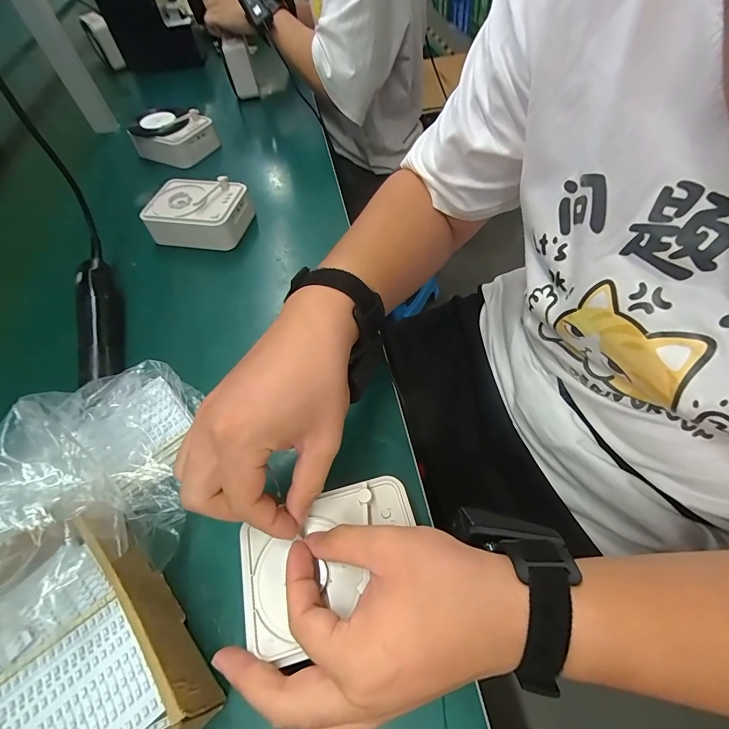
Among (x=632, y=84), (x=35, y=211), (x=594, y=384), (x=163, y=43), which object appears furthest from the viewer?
(x=35, y=211)

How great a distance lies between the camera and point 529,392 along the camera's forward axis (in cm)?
36.7

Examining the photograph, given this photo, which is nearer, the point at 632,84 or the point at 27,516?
the point at 632,84

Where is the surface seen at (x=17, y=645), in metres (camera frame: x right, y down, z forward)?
(-0.244, 0.197, 0.263)

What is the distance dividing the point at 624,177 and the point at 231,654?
1.208 ft

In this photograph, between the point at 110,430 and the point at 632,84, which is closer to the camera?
the point at 632,84

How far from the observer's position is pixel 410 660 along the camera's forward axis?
181 mm

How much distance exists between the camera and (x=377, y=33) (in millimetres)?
554

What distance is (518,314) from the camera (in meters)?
0.418

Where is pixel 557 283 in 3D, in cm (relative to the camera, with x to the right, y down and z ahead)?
(14.6, -6.1, 27.9)

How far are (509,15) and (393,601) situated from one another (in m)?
0.361

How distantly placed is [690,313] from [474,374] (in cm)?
28.2

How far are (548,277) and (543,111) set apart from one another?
0.111m

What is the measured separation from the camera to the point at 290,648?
232 millimetres

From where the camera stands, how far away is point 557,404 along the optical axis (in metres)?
0.350

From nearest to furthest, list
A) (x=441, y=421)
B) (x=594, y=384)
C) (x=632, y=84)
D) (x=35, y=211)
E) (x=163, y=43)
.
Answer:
(x=632, y=84) < (x=594, y=384) < (x=441, y=421) < (x=163, y=43) < (x=35, y=211)

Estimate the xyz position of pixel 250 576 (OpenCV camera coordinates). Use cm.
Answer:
(-7.8, 14.6, 25.5)

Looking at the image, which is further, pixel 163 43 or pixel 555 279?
pixel 163 43

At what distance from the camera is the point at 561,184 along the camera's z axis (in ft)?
0.831

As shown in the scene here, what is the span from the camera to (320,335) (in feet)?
0.798

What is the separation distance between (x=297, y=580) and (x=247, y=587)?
0.144ft

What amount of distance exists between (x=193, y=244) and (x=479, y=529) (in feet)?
1.638

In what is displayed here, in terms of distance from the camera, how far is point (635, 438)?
306 millimetres
